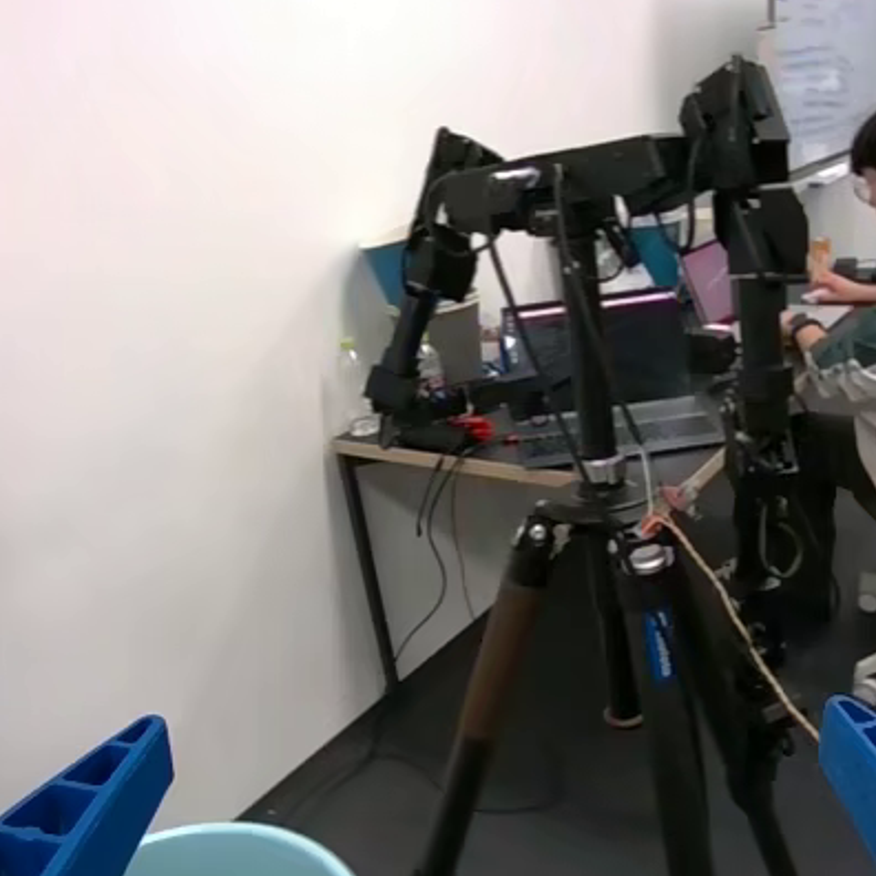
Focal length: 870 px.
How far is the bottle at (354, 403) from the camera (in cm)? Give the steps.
Real size ≈ 18.6 cm
Edge pixels: (339, 352), (365, 437)
Size in the image = √((365 − 339)² + (437 − 352)²) = 89 px
Depth = focal length × real size ÷ size in the image = 870 × 18.6 ÷ 89 = 181.8 cm
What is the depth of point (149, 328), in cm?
147.3
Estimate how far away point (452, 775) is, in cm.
86.8
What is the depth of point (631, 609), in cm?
71.7
